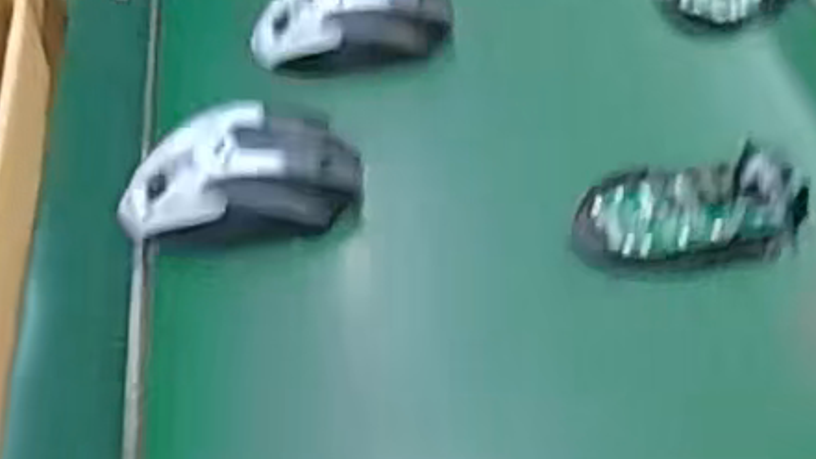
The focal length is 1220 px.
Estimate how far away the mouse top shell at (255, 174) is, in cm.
60.0
